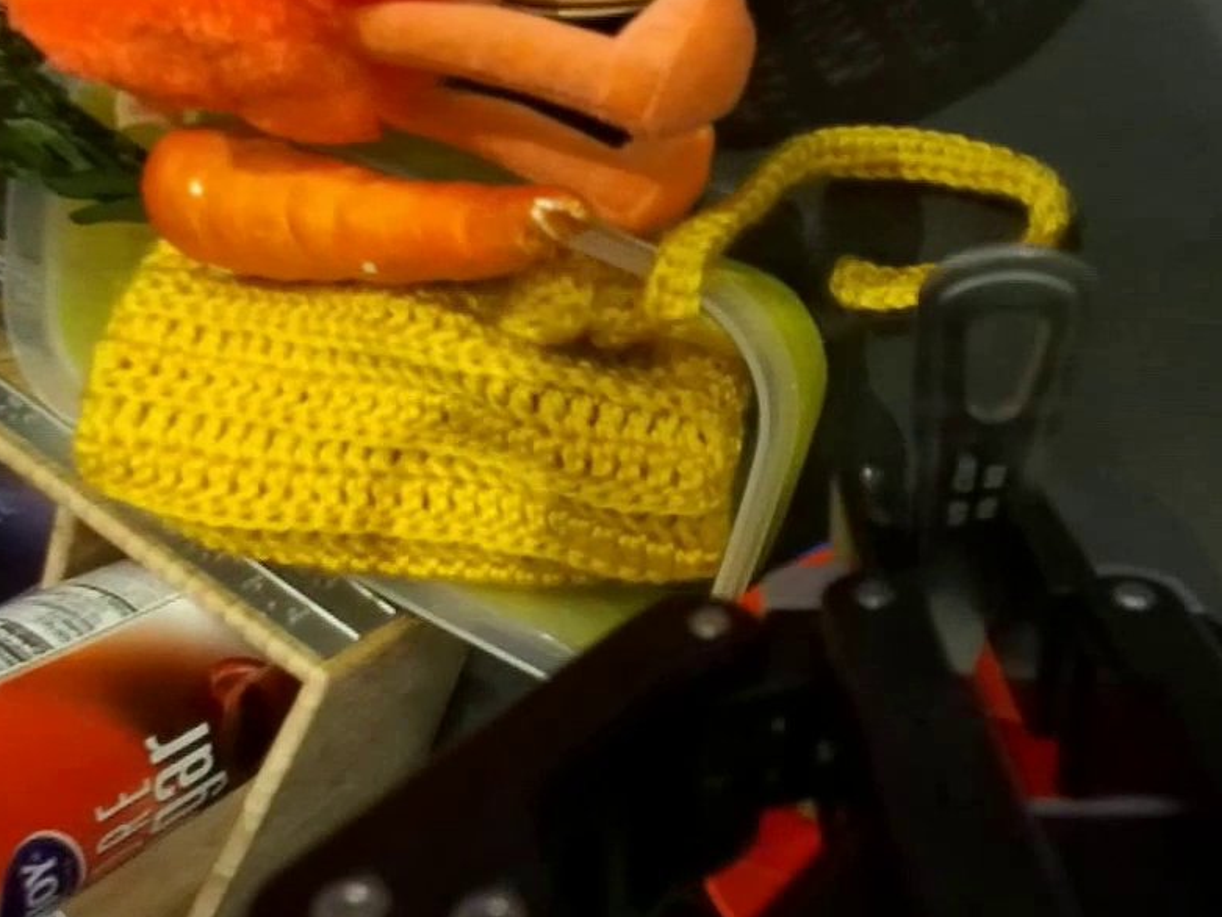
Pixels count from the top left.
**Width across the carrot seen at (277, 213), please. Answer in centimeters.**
2.6

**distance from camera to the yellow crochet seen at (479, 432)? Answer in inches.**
11.3

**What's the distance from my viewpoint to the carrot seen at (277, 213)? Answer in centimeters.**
26.6

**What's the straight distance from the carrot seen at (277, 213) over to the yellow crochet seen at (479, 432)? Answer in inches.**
2.7

